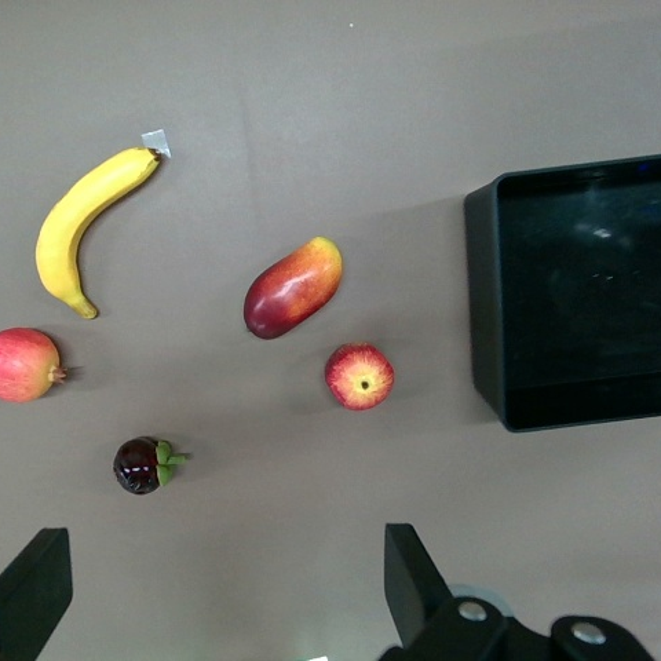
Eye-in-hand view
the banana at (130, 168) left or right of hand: left
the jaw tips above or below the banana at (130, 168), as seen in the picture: below
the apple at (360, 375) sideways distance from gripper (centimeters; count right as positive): 10.5
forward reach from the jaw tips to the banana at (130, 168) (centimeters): 37.5
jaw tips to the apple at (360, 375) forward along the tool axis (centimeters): 37.2
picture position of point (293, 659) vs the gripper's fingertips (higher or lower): lower
